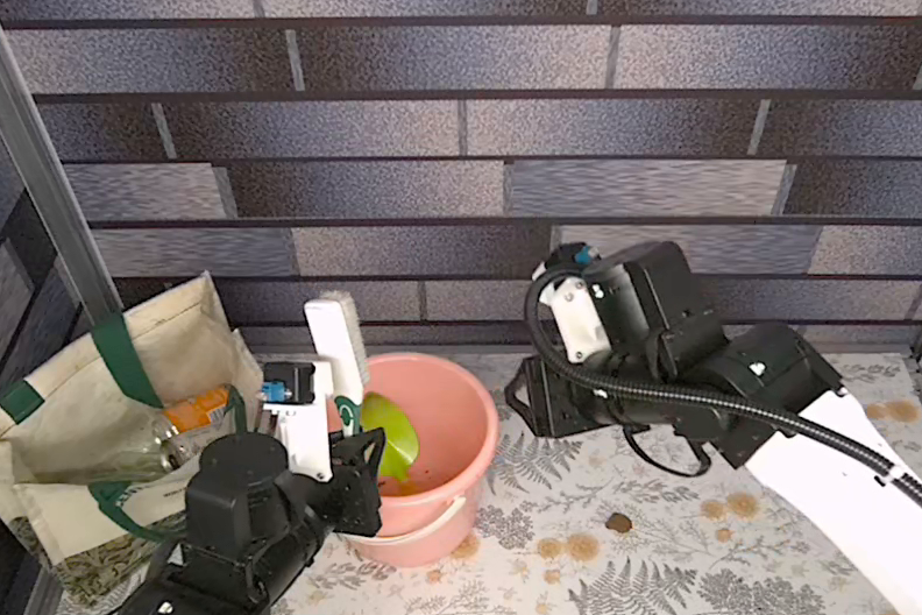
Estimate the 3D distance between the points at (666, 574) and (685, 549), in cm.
4.4
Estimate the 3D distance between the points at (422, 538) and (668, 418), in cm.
39.4
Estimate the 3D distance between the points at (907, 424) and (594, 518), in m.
0.470
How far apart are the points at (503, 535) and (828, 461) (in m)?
0.594
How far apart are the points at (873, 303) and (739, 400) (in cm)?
84.9
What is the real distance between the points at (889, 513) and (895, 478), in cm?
2.2
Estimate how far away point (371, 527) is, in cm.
65.8
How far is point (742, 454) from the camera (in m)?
0.522
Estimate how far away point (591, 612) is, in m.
0.972
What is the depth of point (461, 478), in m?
0.872
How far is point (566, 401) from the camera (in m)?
0.659
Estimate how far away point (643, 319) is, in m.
0.557
